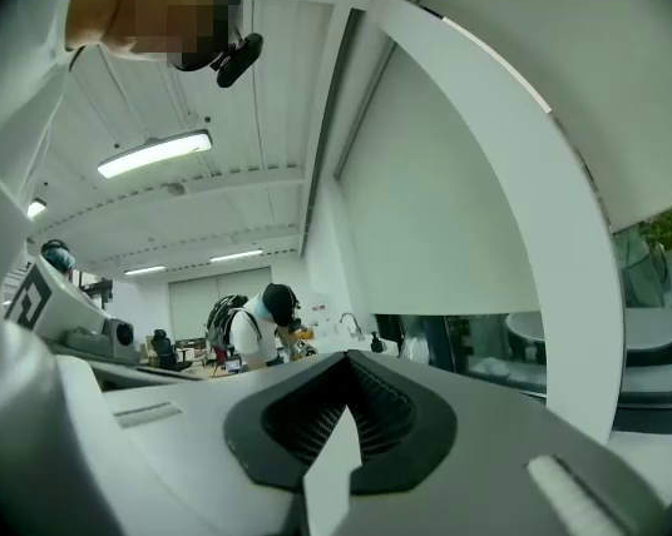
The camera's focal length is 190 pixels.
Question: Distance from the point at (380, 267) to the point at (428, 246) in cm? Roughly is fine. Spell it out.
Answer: Fifty-nine centimetres

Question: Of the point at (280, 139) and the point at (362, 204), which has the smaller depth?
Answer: The point at (362, 204)

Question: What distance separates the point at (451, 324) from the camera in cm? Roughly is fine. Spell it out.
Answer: One hundred nine centimetres

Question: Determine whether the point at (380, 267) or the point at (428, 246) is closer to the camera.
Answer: The point at (428, 246)

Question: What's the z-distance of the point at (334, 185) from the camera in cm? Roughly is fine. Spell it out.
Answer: Two hundred sixteen centimetres

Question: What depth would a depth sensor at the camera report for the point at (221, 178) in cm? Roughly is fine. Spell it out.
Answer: Two hundred twenty-seven centimetres

